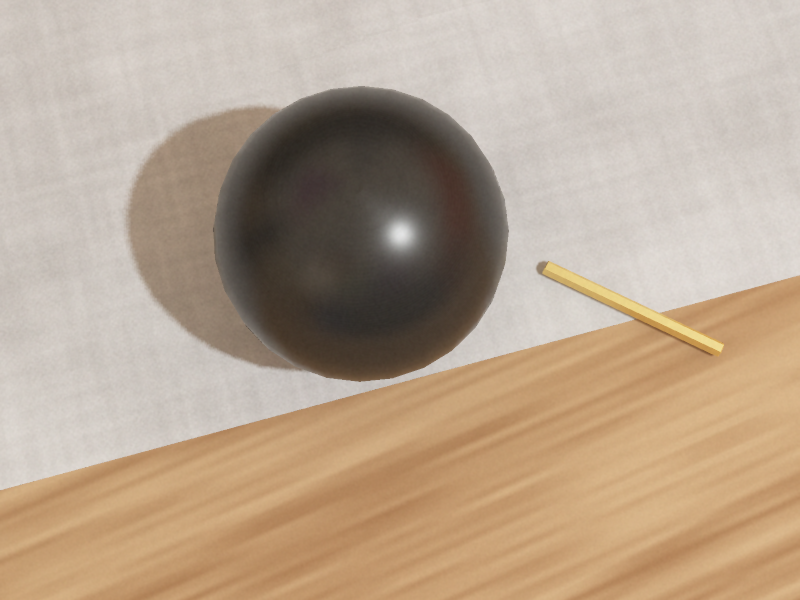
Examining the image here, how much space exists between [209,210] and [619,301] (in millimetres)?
107

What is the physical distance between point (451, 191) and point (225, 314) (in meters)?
0.08

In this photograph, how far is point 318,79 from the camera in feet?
1.04

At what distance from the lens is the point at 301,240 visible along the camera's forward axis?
0.24m

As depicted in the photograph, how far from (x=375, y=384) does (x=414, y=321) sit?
54 mm

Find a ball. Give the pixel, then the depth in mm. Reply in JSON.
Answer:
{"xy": [360, 233], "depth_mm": 238}

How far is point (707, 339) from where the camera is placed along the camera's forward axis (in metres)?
0.29

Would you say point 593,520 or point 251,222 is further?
point 593,520

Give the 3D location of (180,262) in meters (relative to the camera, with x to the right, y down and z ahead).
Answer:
(-0.056, -0.010, 0.305)

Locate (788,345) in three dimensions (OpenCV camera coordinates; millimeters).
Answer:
(97, 11, 298)

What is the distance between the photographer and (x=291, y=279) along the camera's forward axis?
0.24m

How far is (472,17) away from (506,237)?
8.4cm

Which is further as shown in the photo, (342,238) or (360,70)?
(360,70)

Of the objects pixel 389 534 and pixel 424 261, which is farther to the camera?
pixel 389 534

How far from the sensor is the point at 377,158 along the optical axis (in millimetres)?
241

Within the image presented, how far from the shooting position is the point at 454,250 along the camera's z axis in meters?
0.24

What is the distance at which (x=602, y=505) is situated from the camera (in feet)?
0.95

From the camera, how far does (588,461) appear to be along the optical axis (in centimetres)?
29.2
